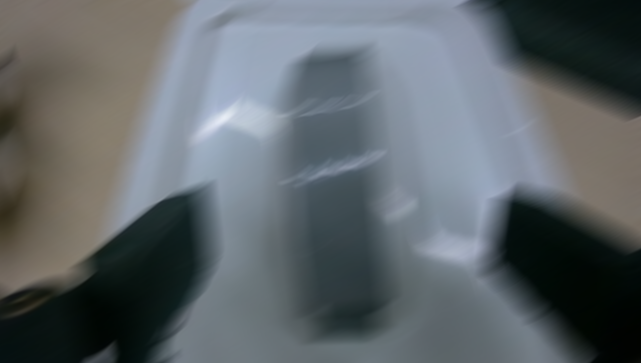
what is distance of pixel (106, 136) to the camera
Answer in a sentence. Pixel (106, 136) sits about 296 millimeters away.
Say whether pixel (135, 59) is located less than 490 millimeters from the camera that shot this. yep
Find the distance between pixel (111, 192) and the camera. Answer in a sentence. The camera is 270 millimeters from pixel (111, 192).
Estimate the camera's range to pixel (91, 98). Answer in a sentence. It's about 316 millimeters away.
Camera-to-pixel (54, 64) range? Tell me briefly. 337 millimeters.
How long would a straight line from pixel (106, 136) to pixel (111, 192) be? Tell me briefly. Estimated: 60 millimeters.
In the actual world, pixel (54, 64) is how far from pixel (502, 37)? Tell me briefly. ~1507 millimeters
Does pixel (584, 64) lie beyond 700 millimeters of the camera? yep
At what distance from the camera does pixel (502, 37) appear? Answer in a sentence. Its depth is about 1338 millimeters.
